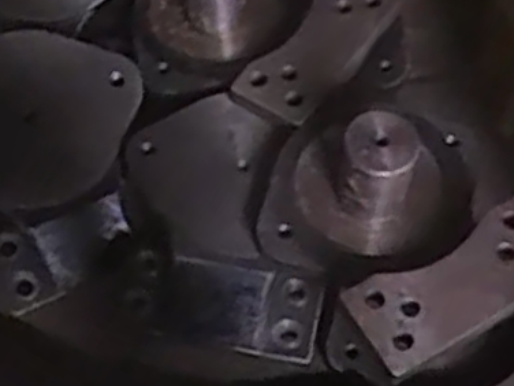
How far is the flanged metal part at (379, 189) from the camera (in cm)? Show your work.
Edge pixels: (256, 221), (474, 221)
Actual size ≈ 14.8 cm
Size in the image = 474 − 256 = 218 px
Focal length ≈ 950 px
Depth = focal length × actual size / size in the image = 950 × 14.8 / 218 = 64.5 cm
